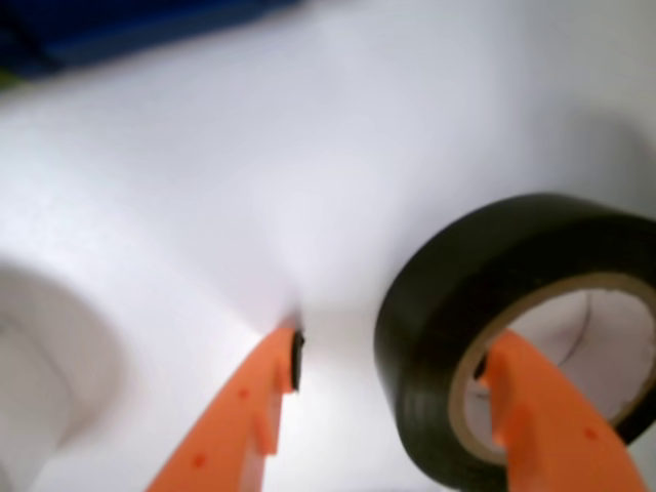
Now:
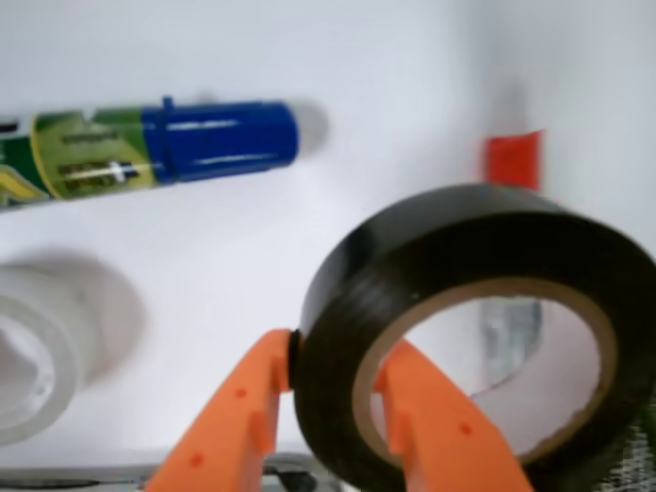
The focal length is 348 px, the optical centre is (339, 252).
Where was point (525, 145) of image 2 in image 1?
out of view
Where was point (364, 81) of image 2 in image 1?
out of view
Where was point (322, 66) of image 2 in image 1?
out of view
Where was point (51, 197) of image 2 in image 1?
out of view
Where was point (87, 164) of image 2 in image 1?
out of view
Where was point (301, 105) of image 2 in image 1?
out of view
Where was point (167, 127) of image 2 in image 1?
out of view
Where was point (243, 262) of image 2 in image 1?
[267, 199]
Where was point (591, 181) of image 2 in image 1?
out of view
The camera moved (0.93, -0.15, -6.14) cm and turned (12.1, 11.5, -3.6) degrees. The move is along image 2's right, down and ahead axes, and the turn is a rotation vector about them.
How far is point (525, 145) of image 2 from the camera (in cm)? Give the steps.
In image 1: out of view, so can't triangulate
Depth by eye ≈ 11.7 cm
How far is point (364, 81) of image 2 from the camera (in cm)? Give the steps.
In image 1: out of view, so can't triangulate
Depth by eye ≈ 11.0 cm
